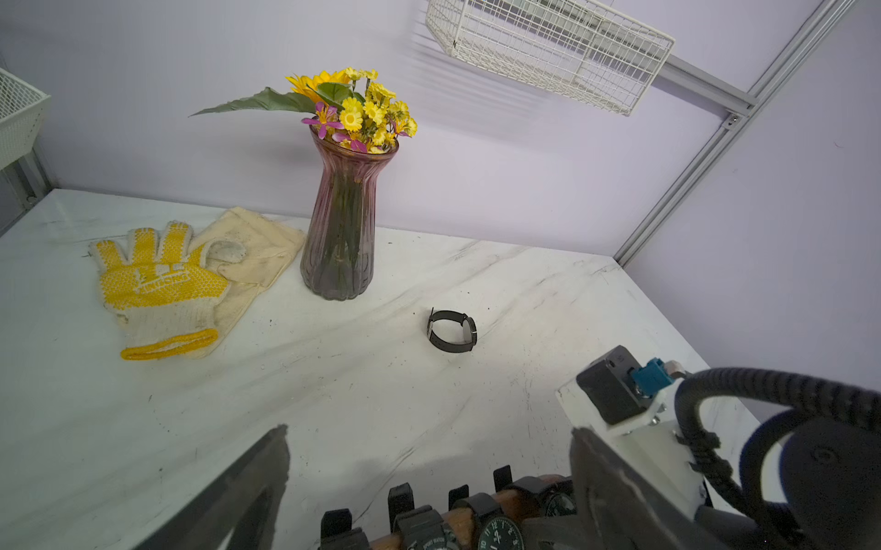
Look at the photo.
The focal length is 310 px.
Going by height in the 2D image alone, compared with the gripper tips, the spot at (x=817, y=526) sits lower.
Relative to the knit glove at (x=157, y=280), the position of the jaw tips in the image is lower.
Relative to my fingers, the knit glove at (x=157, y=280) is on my left.
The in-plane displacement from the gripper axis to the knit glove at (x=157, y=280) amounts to 31.3 cm to the left and 7.9 cm down.
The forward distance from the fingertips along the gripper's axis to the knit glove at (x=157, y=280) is 24.6 cm.
